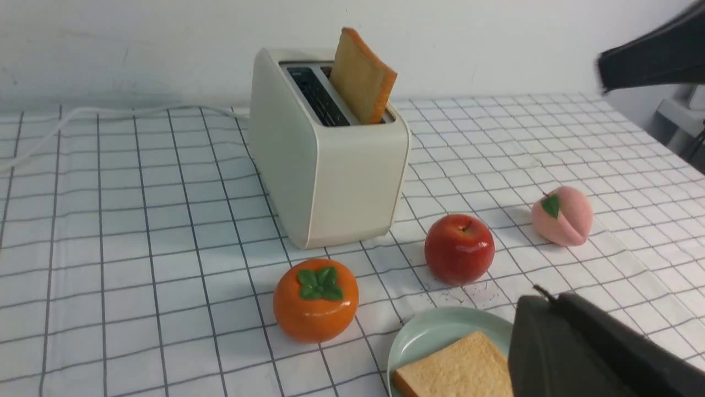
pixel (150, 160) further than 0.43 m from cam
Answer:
Yep
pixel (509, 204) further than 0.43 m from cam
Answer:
Yep
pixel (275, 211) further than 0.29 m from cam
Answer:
Yep
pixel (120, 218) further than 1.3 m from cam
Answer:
Nope
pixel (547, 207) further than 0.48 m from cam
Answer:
Yep
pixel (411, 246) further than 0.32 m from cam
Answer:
Yep
